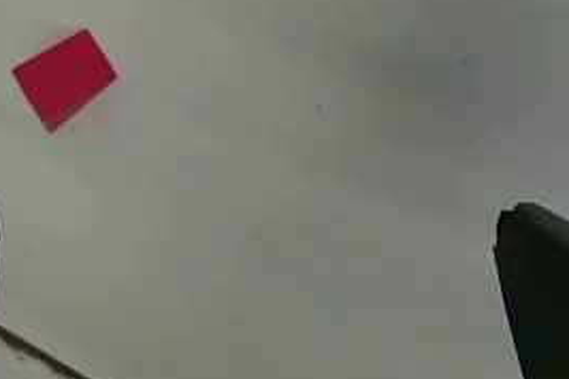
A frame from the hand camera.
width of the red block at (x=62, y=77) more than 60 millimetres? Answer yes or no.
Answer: No.
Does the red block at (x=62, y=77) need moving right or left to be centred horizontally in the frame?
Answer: Right.
